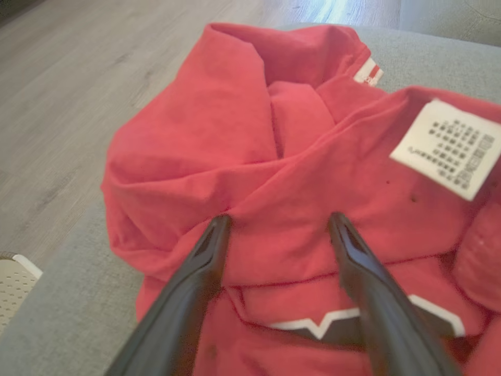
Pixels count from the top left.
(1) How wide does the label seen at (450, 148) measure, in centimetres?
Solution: Around 2.5 cm
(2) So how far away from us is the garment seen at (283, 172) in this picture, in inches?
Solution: Around 3.6 in
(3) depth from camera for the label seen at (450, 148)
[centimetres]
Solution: Around 7.4 cm
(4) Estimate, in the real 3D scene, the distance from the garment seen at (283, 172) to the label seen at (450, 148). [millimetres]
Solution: Around 52 mm
